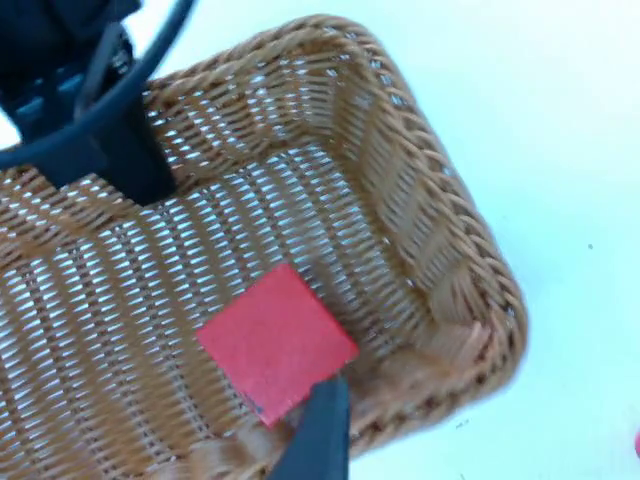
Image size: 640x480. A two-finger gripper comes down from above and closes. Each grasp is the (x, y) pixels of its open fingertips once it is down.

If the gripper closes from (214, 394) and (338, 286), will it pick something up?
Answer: Yes

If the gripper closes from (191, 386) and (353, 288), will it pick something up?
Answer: Yes

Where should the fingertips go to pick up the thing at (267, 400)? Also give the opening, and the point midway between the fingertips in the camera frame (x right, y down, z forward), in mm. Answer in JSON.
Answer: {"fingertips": [[224, 401], [346, 301]], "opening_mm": 74, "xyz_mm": [-15, 45, 289]}

